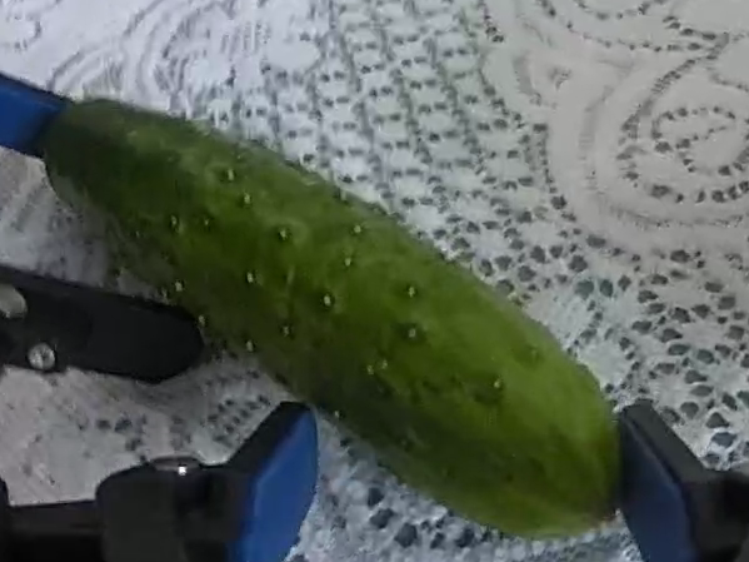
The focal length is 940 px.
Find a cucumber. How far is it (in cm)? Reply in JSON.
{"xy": [463, 396], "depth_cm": 12.5}
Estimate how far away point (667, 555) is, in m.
0.099
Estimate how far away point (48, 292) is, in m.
0.158
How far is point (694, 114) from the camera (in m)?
0.228
